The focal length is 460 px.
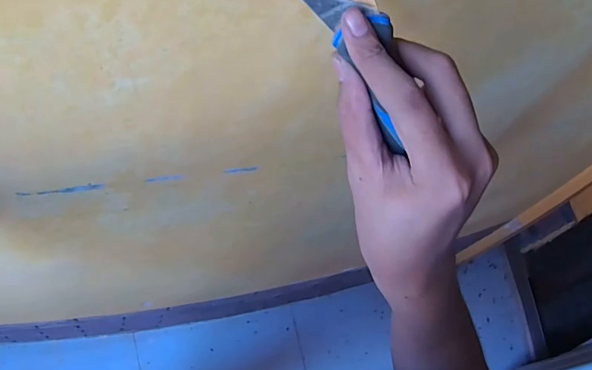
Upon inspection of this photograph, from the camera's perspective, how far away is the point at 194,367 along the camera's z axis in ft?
4.87

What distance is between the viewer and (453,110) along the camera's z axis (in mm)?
210

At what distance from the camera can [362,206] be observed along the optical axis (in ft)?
0.81

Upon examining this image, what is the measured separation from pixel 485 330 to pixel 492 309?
11.5cm

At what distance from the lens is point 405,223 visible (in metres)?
0.23

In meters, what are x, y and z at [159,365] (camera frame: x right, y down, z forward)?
(-0.436, 0.633, 1.442)

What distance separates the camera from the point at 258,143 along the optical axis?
41.8 cm

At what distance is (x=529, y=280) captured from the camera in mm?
2020

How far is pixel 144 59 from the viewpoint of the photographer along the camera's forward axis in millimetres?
266

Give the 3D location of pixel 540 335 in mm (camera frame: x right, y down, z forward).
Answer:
(1223, 722, 1889)

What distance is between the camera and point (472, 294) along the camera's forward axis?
6.284ft

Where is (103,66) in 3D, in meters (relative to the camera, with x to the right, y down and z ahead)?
(-0.118, -0.074, 0.259)

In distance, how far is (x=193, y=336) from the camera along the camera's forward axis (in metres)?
1.51
